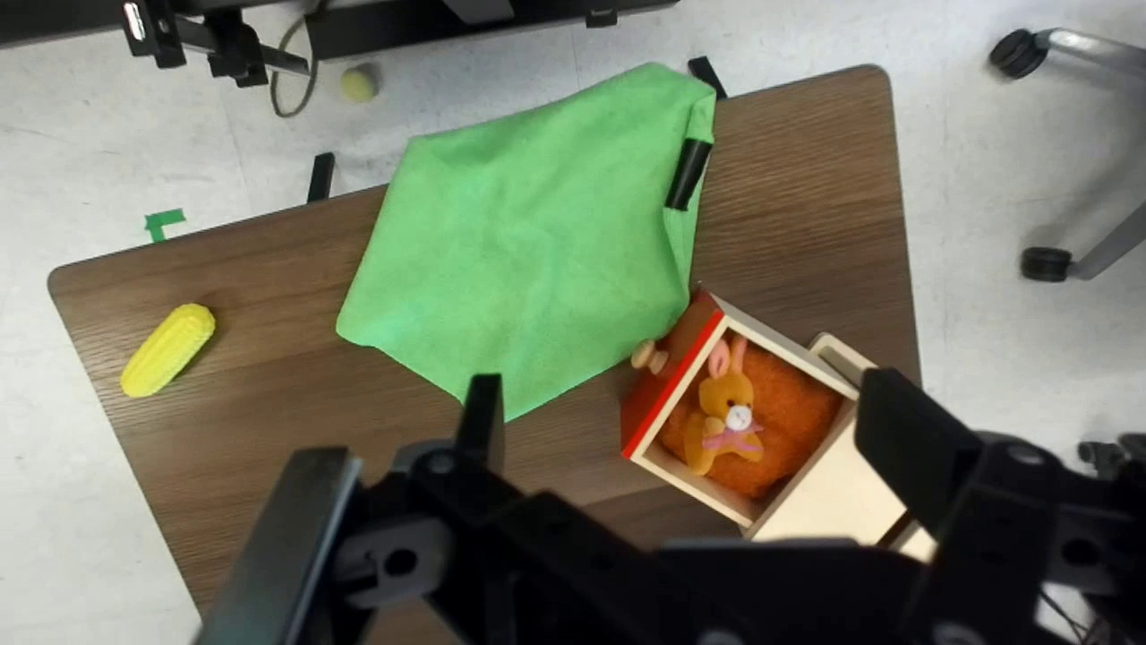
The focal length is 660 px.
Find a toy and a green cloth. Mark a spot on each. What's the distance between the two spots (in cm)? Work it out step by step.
Toy: pixel (727, 396), depth ≈ 43.8 cm
Green cloth: pixel (529, 241), depth ≈ 47.4 cm
Difference across the image ≈ 17.2 cm
Depth difference = 47.4 − 43.8 = 3.6 cm
Distance = √(difference across the image² + depth difference²) = √(17.2² + 3.6²) = 17.6 cm
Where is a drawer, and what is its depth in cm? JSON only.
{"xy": [648, 403], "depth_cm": 45.1}
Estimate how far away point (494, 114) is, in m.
1.11
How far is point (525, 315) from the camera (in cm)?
48.5
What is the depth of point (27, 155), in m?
1.16
